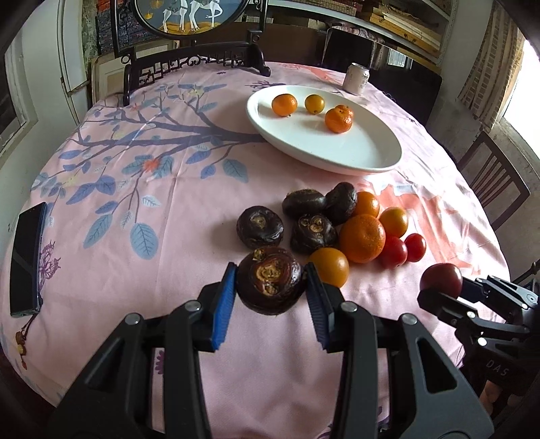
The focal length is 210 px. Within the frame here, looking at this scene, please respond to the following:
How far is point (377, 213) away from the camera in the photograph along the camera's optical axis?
0.201 metres

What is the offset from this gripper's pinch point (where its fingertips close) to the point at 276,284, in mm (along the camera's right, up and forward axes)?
(4, -2, -25)

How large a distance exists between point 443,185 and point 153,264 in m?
0.463

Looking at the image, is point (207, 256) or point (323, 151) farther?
point (323, 151)

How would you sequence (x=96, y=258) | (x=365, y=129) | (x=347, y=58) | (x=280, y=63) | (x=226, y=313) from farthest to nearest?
1. (x=347, y=58)
2. (x=280, y=63)
3. (x=365, y=129)
4. (x=96, y=258)
5. (x=226, y=313)

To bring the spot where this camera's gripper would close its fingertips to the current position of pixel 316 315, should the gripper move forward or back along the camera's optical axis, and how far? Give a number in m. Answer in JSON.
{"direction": "back", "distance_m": 0.043}

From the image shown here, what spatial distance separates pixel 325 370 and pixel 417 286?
13.6 cm

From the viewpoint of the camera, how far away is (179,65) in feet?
1.312

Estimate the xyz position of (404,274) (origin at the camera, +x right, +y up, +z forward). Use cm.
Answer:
(14.3, -6.5, 18.2)

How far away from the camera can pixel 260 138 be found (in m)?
0.281

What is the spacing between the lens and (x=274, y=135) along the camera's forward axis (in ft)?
0.740

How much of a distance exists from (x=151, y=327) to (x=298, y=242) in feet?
0.442

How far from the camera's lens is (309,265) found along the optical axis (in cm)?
11.7

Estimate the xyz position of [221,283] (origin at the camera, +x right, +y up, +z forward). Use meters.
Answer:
(-0.024, -0.035, 0.098)

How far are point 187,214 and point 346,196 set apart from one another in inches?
6.11

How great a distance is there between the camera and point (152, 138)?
0.264 metres

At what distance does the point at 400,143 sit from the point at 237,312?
13.27 inches

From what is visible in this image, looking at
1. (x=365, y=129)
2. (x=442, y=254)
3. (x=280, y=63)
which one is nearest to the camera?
(x=442, y=254)

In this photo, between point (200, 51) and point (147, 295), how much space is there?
560mm

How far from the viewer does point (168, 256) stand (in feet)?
0.543

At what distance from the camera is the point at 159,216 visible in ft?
0.616

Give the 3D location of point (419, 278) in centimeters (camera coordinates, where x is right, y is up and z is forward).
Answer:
(16.7, -7.1, 18.1)

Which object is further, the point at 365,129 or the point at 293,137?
the point at 365,129

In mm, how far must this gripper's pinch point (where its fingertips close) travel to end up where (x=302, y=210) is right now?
74

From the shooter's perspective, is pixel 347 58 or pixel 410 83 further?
pixel 347 58

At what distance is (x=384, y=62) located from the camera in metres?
1.835

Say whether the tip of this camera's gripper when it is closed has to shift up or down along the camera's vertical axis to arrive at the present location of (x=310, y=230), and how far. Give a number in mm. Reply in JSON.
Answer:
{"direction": "up", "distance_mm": 21}
